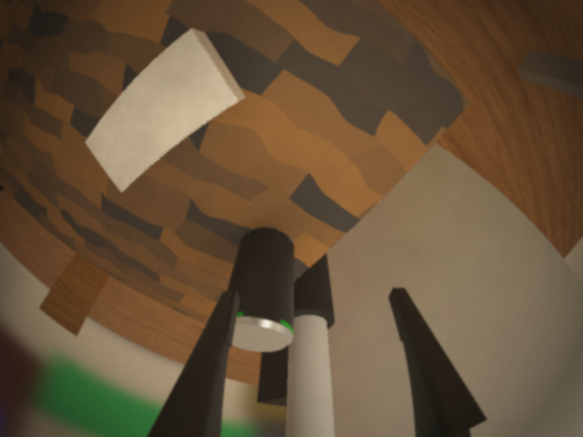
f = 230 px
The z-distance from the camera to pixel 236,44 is 5.9 inches.
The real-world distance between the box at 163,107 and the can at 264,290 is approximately 6.9 inches.
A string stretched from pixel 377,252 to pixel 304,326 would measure 13.5 inches.
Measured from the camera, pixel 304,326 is 12.6 inches away.
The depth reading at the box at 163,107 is 6.1 inches.
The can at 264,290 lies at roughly 7.3 inches from the camera.
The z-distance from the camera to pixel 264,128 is 7.7 inches.
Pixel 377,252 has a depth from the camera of 22.9 inches.
